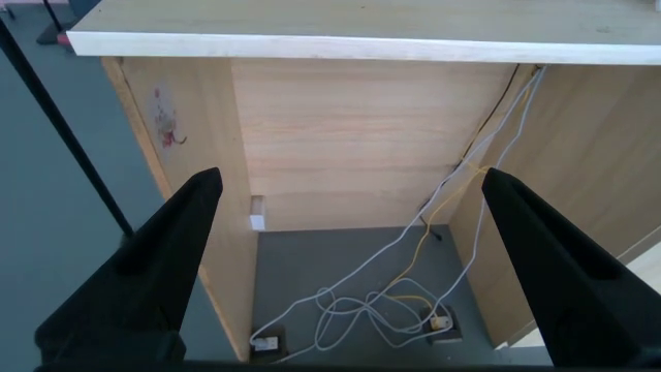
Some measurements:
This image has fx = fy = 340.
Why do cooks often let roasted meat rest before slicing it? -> Resting helps the meat hold on to its juices when it's cut.
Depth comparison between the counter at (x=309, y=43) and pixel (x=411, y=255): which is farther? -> pixel (x=411, y=255)
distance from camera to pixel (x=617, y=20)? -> 0.329 metres
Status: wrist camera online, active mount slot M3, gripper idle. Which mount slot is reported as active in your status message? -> The active mount slot is M3.
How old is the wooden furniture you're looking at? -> I can't tell its age from the photo.
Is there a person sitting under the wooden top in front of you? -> No, nobody is there.
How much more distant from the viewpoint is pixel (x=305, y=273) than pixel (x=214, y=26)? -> 0.983 metres
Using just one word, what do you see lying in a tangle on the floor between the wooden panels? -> Cables
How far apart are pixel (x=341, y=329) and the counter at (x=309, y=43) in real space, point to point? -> 1.038 metres
